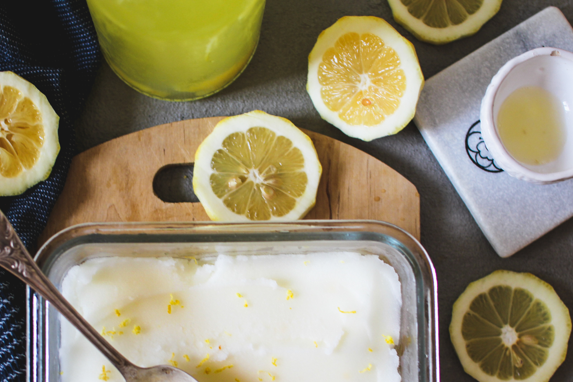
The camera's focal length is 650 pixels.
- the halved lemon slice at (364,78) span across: 6.1 centimetres
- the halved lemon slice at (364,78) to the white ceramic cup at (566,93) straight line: 11.1 centimetres
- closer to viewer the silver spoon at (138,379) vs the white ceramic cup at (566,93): The silver spoon
